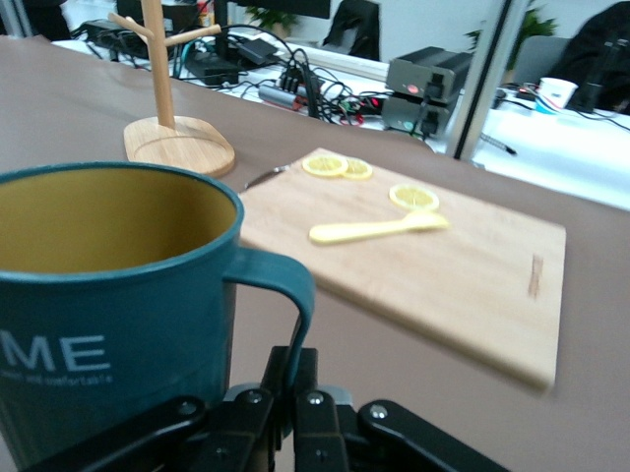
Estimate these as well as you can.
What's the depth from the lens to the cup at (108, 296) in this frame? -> Roughly 0.081 metres
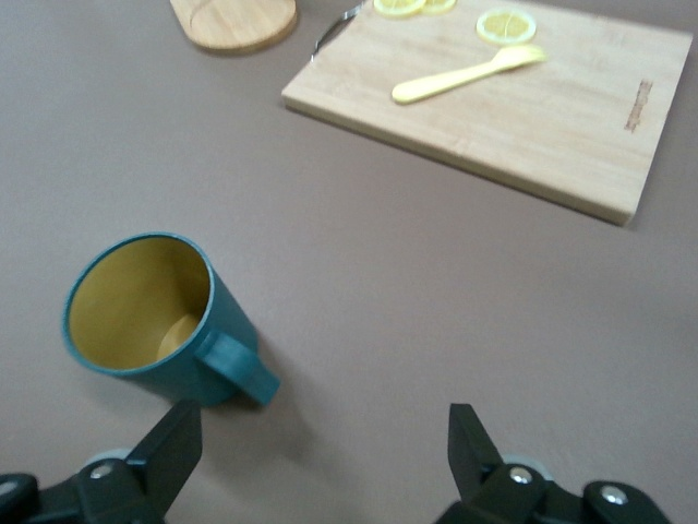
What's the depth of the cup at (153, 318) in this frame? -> Roughly 0.290 metres
